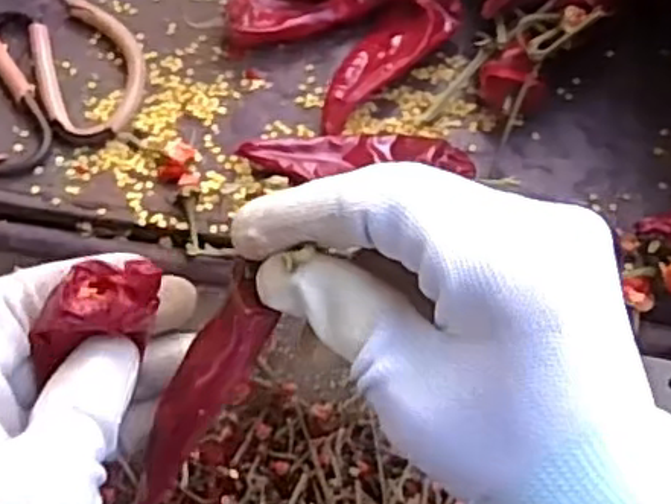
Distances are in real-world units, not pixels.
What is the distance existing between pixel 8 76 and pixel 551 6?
10.96 inches

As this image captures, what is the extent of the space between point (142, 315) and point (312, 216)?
7.2cm

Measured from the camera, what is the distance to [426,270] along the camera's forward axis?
21.8 centimetres

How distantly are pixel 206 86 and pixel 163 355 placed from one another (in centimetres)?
19.2

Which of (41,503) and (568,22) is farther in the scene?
(568,22)

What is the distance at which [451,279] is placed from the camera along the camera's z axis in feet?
0.70

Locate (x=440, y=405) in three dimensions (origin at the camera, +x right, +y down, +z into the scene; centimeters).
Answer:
(2.6, 3.9, 22.5)

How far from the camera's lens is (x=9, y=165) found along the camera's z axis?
427mm

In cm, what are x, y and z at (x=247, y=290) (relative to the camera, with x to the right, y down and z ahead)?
(-2.5, 1.1, 25.2)

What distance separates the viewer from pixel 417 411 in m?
0.23

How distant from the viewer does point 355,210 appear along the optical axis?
0.22 m

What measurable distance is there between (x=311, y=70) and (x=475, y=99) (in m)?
0.09

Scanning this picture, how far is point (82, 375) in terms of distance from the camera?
0.864 feet

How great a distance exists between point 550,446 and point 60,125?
303 millimetres

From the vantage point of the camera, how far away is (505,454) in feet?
0.73

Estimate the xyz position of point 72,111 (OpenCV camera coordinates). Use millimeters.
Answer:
(-132, -70, 439)

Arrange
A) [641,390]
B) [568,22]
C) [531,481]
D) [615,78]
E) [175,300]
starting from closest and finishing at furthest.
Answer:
[531,481], [641,390], [175,300], [568,22], [615,78]

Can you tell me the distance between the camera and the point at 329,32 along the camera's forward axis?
1.519 feet

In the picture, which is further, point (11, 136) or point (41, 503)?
point (11, 136)

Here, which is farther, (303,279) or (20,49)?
(20,49)

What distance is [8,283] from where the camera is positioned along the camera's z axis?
0.27 metres

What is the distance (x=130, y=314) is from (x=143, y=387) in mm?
42

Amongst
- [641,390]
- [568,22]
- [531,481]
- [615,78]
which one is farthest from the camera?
[615,78]
